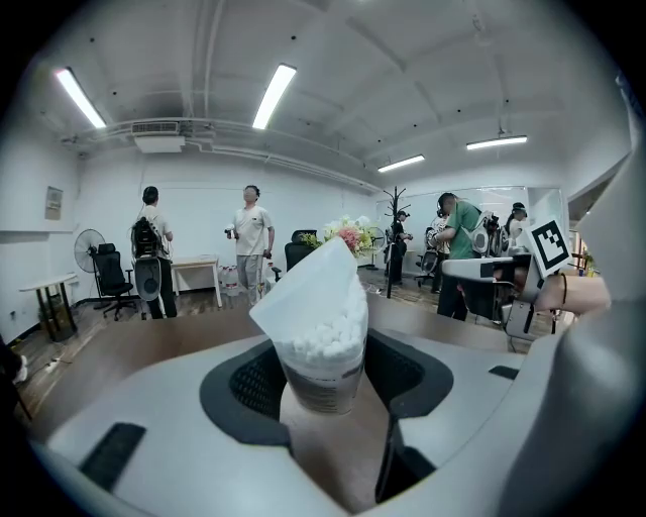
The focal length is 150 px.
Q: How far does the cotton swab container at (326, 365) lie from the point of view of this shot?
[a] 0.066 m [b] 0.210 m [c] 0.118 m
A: a
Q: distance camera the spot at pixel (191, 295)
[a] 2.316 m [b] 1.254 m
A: a
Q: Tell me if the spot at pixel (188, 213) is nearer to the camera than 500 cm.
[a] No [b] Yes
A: b
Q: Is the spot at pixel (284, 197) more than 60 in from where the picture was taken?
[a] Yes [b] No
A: a
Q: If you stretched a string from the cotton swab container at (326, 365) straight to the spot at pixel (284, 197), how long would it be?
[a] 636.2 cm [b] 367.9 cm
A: b
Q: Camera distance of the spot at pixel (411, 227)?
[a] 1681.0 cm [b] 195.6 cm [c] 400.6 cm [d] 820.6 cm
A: c
